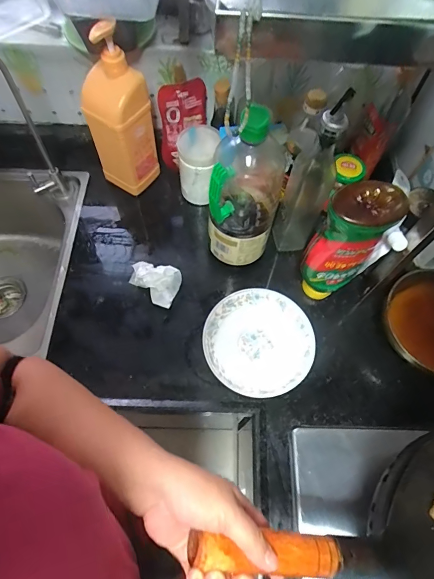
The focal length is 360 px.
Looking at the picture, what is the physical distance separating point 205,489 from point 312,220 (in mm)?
446

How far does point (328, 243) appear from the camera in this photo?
49.2cm

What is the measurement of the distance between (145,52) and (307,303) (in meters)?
0.51

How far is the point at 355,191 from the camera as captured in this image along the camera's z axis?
17.14 inches

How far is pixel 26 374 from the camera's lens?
353 mm

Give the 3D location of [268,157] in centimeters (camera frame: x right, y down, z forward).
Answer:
(9.1, -23.3, 63.6)

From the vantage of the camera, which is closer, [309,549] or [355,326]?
[309,549]

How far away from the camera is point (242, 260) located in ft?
2.02

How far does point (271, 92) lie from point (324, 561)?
0.66 m

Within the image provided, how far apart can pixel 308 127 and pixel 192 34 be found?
0.815 ft

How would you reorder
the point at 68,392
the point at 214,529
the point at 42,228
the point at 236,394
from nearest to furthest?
the point at 214,529 → the point at 68,392 → the point at 236,394 → the point at 42,228

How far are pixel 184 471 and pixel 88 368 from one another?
31.7 cm

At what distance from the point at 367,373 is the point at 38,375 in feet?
1.59

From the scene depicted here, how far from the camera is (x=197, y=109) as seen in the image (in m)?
0.65

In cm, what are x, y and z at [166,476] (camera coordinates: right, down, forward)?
(-4.3, 16.0, 30.8)

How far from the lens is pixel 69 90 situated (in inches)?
24.57

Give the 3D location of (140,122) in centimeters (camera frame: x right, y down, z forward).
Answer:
(-12.8, -28.0, 60.3)

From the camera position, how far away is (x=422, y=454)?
0.44 metres

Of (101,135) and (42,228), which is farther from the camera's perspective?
(42,228)

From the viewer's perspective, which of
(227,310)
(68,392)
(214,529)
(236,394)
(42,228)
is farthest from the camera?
(42,228)

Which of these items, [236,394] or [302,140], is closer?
[236,394]

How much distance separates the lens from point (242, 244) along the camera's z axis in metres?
0.57

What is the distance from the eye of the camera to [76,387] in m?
0.36
